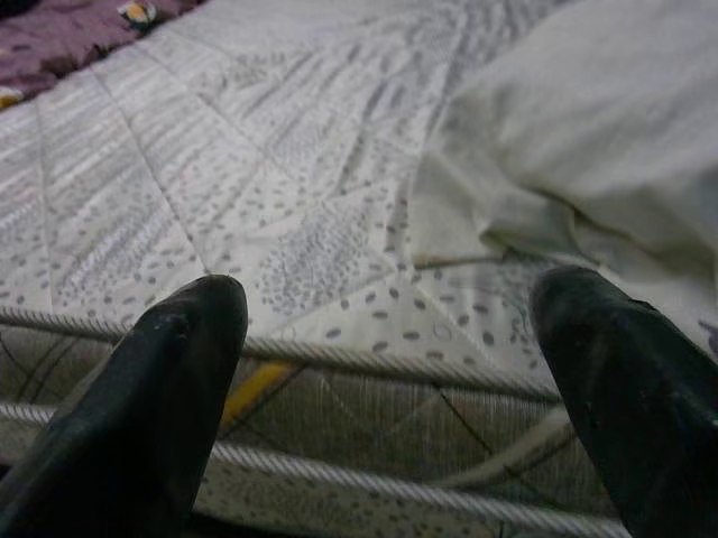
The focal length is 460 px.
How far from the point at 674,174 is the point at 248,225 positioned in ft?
0.859

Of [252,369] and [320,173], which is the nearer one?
[252,369]

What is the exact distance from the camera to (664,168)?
198 millimetres

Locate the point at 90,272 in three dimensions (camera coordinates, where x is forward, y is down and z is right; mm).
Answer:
(322, 4, -191)

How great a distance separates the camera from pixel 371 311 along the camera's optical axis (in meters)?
0.258

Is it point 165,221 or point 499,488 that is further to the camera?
point 165,221

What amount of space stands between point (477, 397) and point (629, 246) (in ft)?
0.361

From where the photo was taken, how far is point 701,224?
0.645ft

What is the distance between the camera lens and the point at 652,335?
6.6cm

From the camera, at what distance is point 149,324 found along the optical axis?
0.236 feet

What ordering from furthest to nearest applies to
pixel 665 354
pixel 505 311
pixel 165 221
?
pixel 165 221 → pixel 505 311 → pixel 665 354

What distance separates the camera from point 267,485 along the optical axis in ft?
0.982

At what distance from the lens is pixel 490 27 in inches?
26.15

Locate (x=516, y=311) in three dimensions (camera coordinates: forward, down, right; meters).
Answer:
(0.245, 0.023, 0.083)

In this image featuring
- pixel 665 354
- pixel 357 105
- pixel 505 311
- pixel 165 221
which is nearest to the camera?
pixel 665 354

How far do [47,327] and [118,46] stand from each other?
0.810m

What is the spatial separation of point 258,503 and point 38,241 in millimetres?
268

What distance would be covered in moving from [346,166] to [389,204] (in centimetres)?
7.4

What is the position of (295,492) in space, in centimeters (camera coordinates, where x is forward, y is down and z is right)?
(29.5, 14.6, -4.2)

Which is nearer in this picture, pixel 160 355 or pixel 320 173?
pixel 160 355

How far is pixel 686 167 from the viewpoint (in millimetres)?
192

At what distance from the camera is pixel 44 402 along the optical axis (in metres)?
0.302

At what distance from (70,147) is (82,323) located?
0.333 metres
